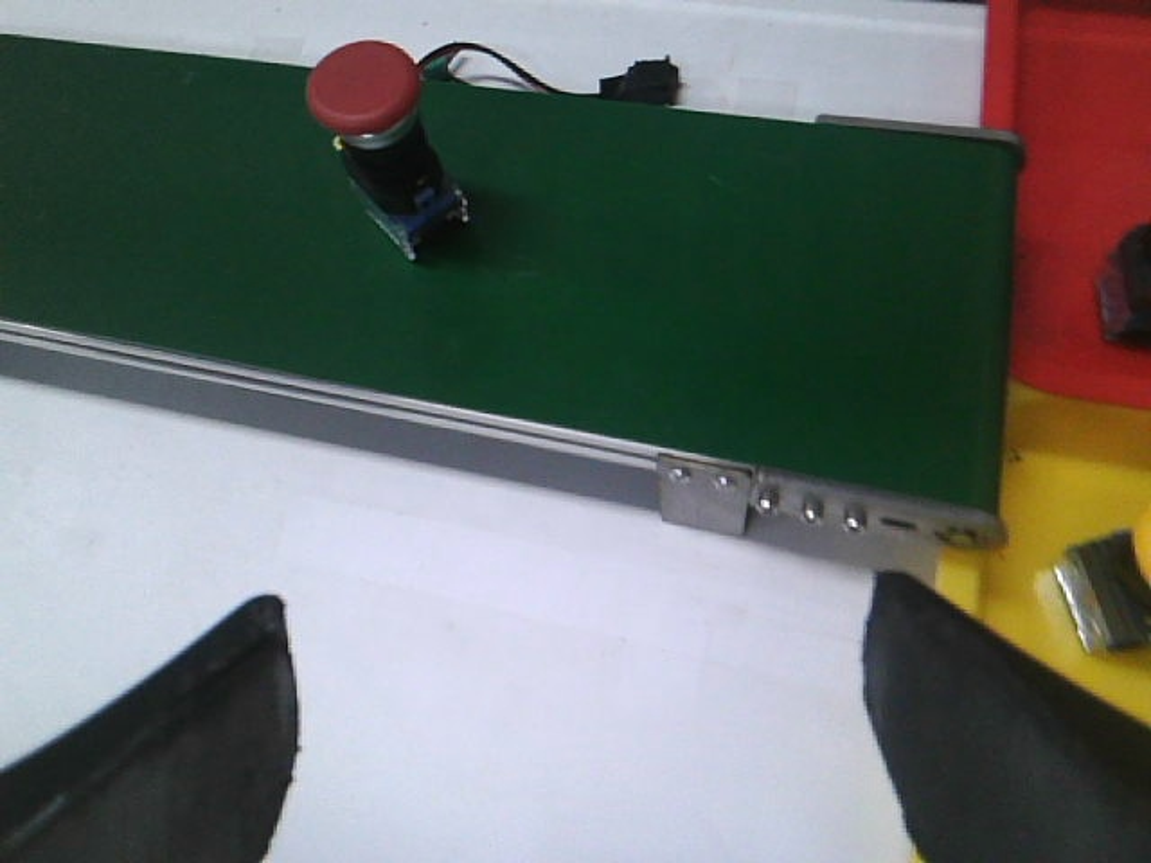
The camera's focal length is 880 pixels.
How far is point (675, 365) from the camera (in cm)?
31.4
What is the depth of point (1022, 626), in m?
0.33
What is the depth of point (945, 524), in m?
0.28
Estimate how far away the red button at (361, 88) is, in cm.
27.0
